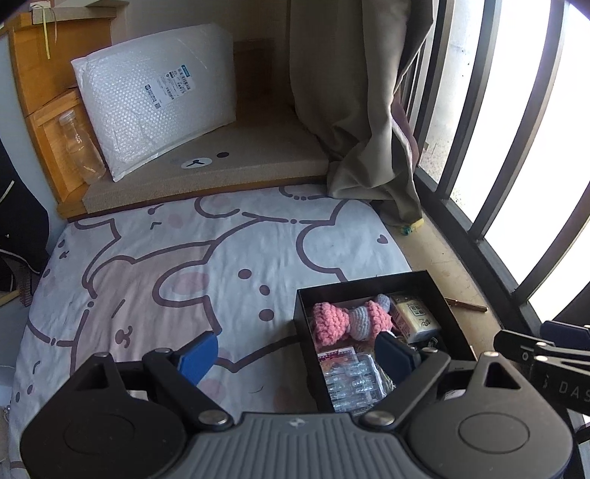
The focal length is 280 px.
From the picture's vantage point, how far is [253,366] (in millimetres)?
329

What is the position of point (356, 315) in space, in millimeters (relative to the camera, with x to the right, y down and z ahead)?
(77, 94, 338)

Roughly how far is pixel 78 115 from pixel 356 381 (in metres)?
0.717

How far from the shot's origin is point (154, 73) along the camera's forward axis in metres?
0.518

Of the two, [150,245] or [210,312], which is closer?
[210,312]

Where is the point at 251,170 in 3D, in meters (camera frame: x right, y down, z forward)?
(-0.089, -0.145, 0.570)

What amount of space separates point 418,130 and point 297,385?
0.578 metres

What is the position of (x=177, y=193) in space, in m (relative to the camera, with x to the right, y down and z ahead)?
(-0.248, -0.102, 0.556)

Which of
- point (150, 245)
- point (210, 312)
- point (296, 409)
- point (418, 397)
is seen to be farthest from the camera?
point (150, 245)

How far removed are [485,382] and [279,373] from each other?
0.985ft

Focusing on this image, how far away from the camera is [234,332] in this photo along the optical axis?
14.25 inches

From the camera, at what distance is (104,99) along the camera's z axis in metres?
0.453

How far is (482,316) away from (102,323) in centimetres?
68.5

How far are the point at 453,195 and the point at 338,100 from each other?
334 mm

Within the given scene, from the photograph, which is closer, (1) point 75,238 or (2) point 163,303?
(2) point 163,303

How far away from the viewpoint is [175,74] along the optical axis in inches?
22.07

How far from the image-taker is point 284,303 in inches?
15.82

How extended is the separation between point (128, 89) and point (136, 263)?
15.56 inches

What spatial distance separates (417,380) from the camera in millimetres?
71

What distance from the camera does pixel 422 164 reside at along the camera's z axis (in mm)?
640

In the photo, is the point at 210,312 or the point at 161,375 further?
the point at 210,312

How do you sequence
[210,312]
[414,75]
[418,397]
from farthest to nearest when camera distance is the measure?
[414,75] → [210,312] → [418,397]

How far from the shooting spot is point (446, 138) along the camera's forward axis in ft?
1.814
